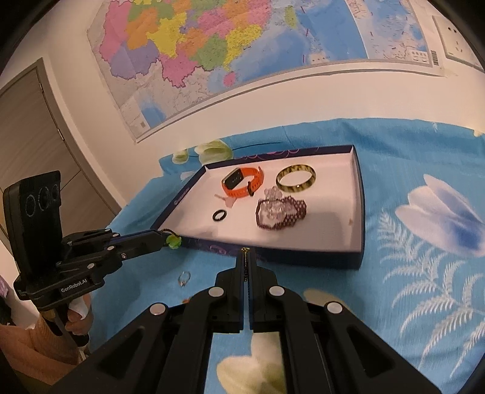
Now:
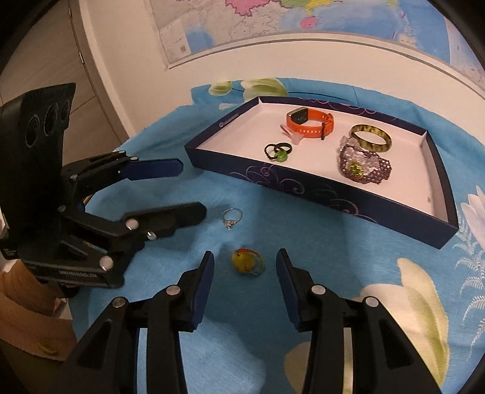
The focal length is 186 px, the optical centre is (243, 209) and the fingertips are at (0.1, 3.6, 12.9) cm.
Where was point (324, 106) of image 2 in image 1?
[255, 159]
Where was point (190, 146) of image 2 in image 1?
[154, 228]
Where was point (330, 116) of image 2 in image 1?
[259, 169]
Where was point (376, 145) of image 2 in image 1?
[296, 186]
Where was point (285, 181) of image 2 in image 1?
[212, 247]
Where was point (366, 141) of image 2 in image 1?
[287, 186]
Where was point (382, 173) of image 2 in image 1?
[296, 215]
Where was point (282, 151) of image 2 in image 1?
[217, 218]
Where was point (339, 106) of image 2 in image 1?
[266, 156]
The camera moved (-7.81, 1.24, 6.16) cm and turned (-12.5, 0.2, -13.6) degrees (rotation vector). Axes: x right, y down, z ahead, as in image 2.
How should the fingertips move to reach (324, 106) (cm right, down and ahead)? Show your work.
Match in image 1: (255, 159)
Lens distortion: too large to triangulate
Estimated depth ≈ 24.0 cm
Right of the camera ≈ 12.8 cm
Down from the camera ≈ -16.3 cm
From the fingertips = (right, down, depth) - fingertips = (12.8, -16.3, 24.0) - (0.1, 3.6, 12.9) = (12.7, -19.9, 11.1) cm
Between the fingers? no
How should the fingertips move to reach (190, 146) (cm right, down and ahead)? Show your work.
Match in image 1: (154, 228)
Lens distortion: too large to triangulate
Estimated depth ≈ 22.0 cm
Right of the camera ≈ -6.7 cm
Down from the camera ≈ -8.0 cm
From the fingertips = (right, down, depth) - fingertips = (-6.7, -8.0, 22.0) - (0.1, 3.6, 12.9) = (-6.8, -11.6, 9.1) cm
Between the fingers? no
